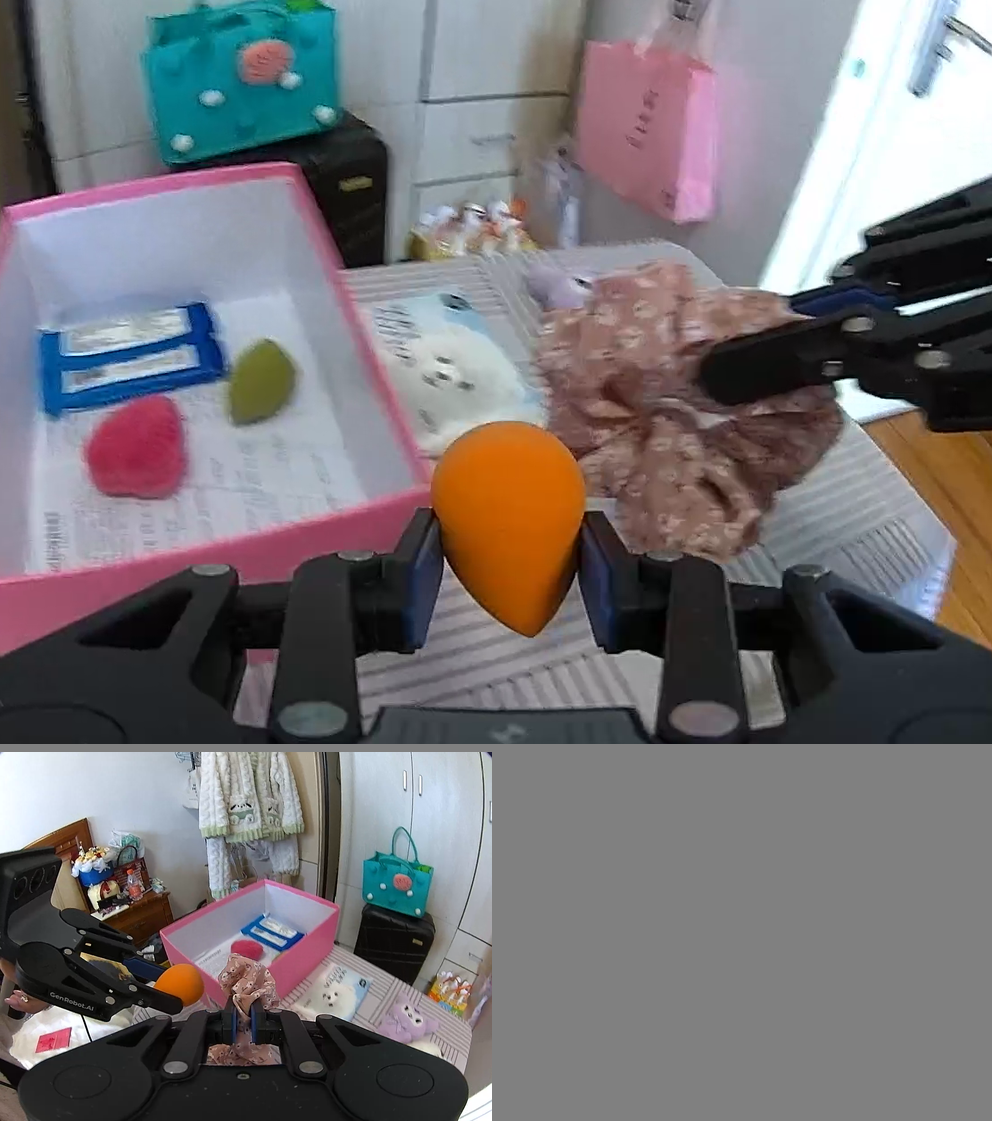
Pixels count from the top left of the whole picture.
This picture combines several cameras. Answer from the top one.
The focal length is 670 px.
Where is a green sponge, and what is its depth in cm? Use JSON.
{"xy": [261, 383], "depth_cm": 37.6}
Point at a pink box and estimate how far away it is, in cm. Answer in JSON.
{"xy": [292, 539], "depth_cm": 22.1}
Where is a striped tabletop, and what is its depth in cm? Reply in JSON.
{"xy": [841, 525], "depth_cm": 39.8}
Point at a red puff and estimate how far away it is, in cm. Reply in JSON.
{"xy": [135, 446], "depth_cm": 31.7}
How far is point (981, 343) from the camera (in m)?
0.124
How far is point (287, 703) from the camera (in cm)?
6.2
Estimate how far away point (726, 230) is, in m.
1.052
